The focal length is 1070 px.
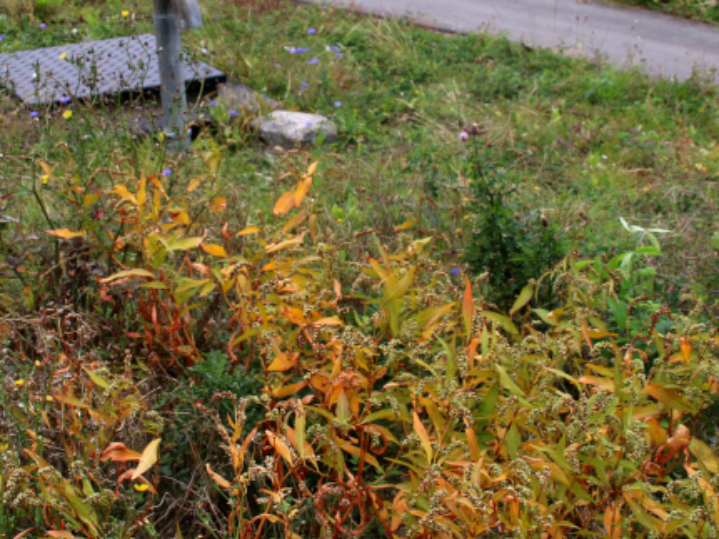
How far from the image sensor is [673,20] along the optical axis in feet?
32.4

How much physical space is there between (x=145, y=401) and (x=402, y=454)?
2.43 ft

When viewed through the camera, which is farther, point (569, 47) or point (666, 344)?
point (569, 47)

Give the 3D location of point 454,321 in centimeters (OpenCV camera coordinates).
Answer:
(27, 14, 311)

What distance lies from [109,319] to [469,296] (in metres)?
1.28

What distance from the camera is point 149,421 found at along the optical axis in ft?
9.08

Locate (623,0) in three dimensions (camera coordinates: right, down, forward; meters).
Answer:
(2.55, -2.61, 10.35)

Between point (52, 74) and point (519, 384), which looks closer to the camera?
point (519, 384)

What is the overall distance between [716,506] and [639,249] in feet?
4.40

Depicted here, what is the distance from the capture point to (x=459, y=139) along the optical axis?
5.78 m

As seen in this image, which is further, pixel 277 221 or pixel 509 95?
pixel 509 95

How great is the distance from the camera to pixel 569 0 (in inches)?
409

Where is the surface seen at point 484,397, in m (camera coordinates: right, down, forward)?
(0.31, 0.32, 2.77)

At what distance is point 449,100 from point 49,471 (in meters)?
4.91

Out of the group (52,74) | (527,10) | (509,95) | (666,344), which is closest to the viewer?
(666,344)

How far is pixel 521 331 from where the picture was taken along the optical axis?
11.8ft

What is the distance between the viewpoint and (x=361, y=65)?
25.2 ft

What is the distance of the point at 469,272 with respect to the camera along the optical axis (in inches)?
150

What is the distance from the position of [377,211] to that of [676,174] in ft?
6.83

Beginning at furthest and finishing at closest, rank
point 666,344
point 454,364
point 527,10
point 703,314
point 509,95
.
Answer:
1. point 527,10
2. point 509,95
3. point 703,314
4. point 666,344
5. point 454,364

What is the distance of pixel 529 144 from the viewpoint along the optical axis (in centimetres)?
625

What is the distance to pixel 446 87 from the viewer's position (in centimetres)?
715

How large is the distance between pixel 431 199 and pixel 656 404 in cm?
195
